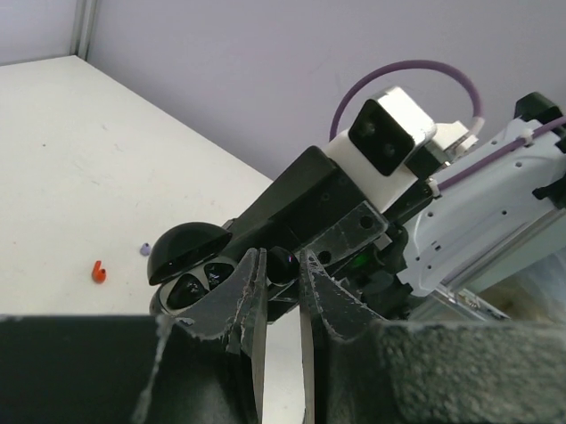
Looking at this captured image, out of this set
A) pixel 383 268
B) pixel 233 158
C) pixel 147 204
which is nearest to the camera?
pixel 383 268

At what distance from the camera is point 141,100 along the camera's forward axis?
0.751 m

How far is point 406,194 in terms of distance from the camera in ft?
0.913

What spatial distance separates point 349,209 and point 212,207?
42.8cm

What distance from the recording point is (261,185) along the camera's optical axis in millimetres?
743

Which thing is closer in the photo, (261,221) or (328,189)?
(261,221)

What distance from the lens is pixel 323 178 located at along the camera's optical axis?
21.6 cm

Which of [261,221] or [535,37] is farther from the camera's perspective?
[535,37]

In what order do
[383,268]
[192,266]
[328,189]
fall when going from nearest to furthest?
[192,266], [328,189], [383,268]

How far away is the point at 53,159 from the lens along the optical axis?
516mm

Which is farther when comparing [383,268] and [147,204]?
[147,204]

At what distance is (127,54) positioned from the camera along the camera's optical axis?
2.498 feet

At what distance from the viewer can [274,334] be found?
48.9cm

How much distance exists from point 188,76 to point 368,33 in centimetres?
37.9

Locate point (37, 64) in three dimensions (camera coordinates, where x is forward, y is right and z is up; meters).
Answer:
(0.664, -0.468, 0.282)

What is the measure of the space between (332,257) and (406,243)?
0.165 m

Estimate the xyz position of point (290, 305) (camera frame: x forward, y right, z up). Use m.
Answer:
(0.228, 0.005, -0.062)

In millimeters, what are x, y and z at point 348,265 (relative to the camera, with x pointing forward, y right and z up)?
(335, 62, -52)

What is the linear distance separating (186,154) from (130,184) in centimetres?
16.1

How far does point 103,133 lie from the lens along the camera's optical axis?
0.616 m

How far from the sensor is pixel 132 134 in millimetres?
651

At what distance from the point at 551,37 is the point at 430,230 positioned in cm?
46.8

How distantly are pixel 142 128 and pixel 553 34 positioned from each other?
29.04 inches
